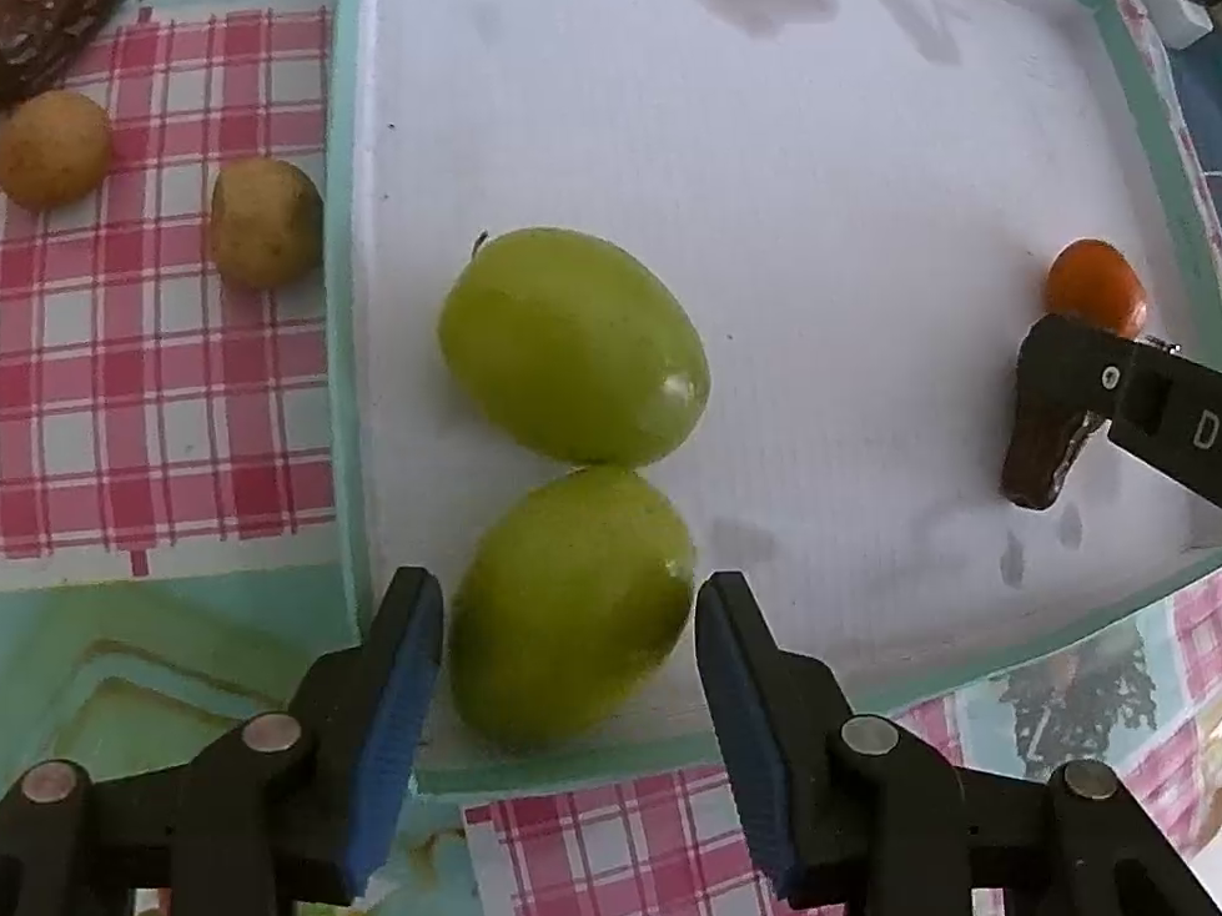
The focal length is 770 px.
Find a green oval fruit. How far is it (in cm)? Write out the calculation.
Pixel: (564, 338)
Edges: (466, 267), (688, 434)
Span in pixels = sqrt((688 - 466)**2 + (434 - 267)**2) = 278 px
Actual span ~ 4.8 cm
Distance = focal length * actual span / span in pixels = 770 * 4.8 / 278 = 13.3 cm
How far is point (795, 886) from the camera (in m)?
0.060
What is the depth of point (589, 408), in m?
0.125
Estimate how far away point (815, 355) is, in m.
0.177
